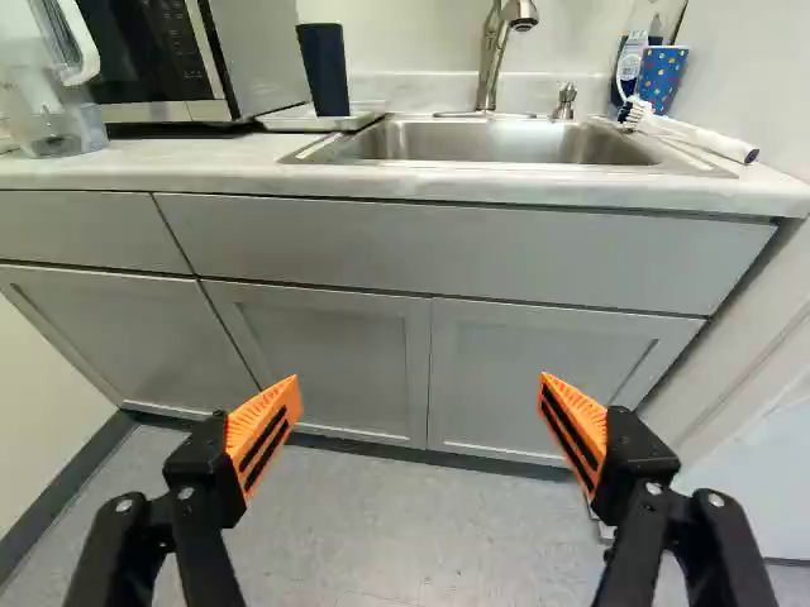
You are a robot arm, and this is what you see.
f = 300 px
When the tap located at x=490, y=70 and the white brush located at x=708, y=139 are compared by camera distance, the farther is the tap.
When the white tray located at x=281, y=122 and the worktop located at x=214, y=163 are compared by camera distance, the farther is the white tray.
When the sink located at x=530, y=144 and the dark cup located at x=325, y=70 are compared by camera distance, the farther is the sink.
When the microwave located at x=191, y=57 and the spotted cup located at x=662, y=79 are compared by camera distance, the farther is the spotted cup.
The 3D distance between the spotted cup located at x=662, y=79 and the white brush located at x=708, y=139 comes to 27.5cm.
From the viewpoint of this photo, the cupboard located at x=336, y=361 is 69.8cm away.
